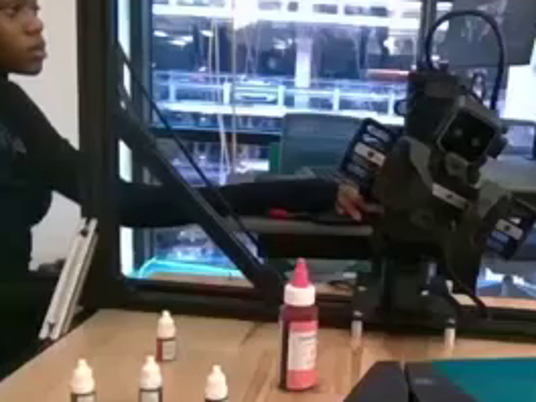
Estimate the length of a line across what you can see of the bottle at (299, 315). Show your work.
Physical size ~ 11.7 cm
Edge pixels: (299, 260), (299, 390)
Apparent size = 390 - 260 = 130 px
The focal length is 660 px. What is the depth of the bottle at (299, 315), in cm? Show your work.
Depth = focal length * physical size / apparent size = 660 * 11.7 / 130 = 59.4 cm
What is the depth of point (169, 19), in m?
3.42
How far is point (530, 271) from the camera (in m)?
3.39
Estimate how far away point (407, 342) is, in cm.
73.6
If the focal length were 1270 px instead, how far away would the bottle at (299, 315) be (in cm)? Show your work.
Depth = focal length * physical size / apparent size = 1270 * 11.7 / 130 = 114.3 cm
